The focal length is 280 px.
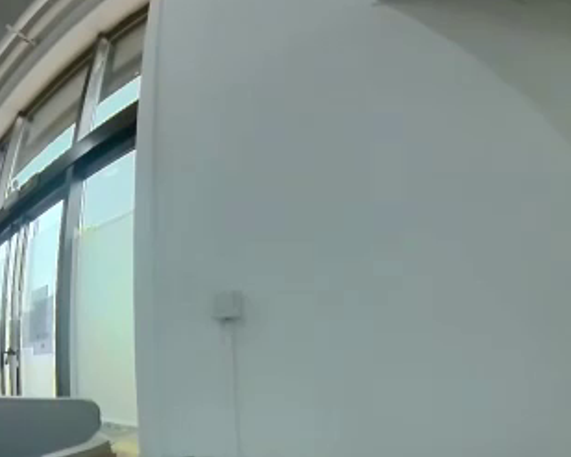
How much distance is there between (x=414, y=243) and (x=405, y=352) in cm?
27.3

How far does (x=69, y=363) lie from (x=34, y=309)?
2.211 feet

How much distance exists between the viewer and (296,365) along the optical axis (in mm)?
682

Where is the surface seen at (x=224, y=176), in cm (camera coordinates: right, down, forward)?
(-20.2, -18.4, 97.8)

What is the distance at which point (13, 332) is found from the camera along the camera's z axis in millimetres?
1444

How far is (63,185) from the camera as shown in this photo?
6.074 feet

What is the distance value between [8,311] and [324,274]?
2.593m

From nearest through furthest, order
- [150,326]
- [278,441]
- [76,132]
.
[278,441], [150,326], [76,132]

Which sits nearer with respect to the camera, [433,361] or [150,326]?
[433,361]

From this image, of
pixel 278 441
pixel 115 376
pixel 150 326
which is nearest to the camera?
pixel 278 441

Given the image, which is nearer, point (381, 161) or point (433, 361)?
point (433, 361)

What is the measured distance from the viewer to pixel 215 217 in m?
0.926

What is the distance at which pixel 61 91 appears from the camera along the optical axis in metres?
2.848

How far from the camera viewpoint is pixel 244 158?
38.78 inches

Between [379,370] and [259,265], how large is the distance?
1.419ft

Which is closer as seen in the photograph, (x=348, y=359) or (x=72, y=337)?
(x=348, y=359)

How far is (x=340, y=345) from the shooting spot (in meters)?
0.680

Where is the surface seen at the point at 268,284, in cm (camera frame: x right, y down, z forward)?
(-4.4, 15.5, 79.2)

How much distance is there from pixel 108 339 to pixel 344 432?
1334 mm

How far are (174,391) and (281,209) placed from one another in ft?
2.177

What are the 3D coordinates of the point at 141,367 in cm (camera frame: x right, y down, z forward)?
(-47.3, 45.1, 75.9)

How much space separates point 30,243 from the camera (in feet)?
5.907

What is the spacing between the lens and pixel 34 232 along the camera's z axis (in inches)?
72.39
